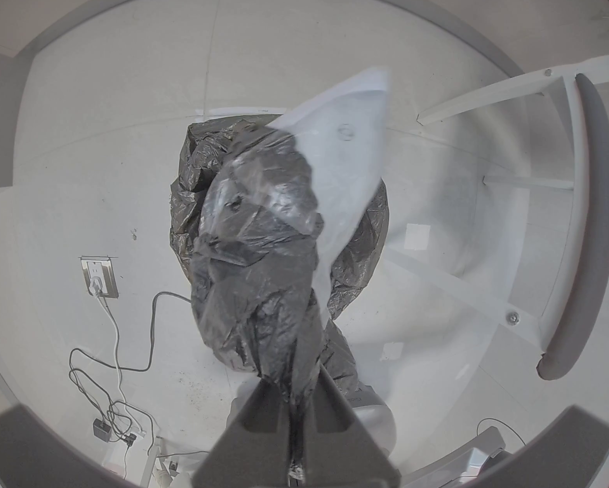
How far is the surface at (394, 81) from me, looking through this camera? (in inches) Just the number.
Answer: 16.1
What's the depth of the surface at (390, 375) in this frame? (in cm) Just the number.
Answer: 64.0
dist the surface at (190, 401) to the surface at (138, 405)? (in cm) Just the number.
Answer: 27.1
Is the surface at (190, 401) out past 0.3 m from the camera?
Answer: Yep.
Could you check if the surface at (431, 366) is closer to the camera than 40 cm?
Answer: Nope.
